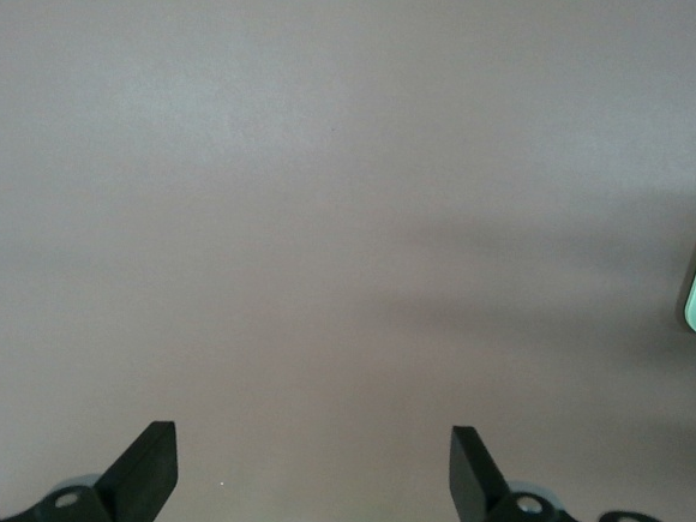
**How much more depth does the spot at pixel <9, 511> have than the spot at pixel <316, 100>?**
Around 12.6 cm, I think.

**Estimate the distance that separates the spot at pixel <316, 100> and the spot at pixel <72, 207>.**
Around 33.4 cm, point to point.

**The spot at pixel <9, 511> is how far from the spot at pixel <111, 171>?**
roughly 54.3 cm

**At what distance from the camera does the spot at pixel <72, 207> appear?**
Maybe 58.2 cm.

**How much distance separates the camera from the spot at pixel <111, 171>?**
Somewhere near 57.2 cm.

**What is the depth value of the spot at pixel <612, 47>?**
Somewhere near 53.0 cm.

